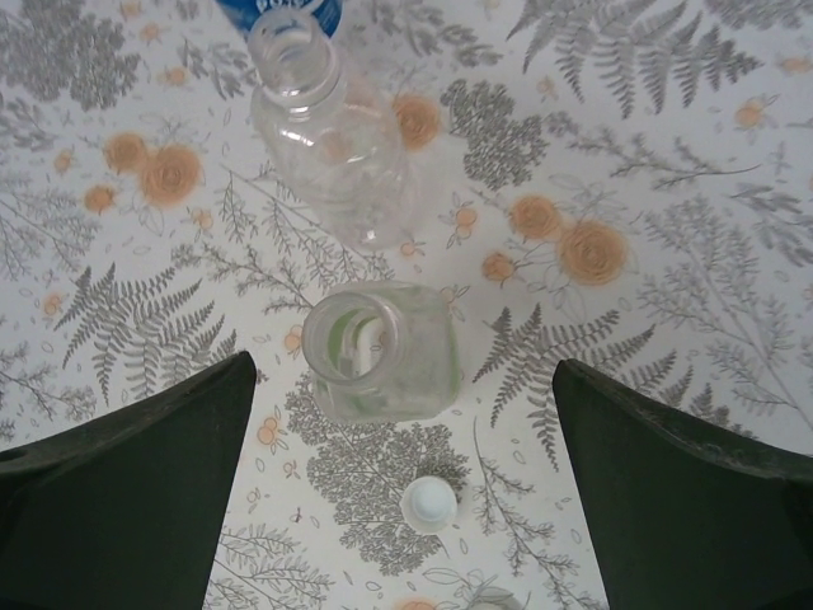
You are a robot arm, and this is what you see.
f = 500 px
Prompt: Would the floral table cloth @ <616, 146> get closer to the centre if the camera's view shifted left?
Response: no

Prompt: Is it false that the floral table cloth @ <616, 146> sits right of the photo's centre?
Response: no

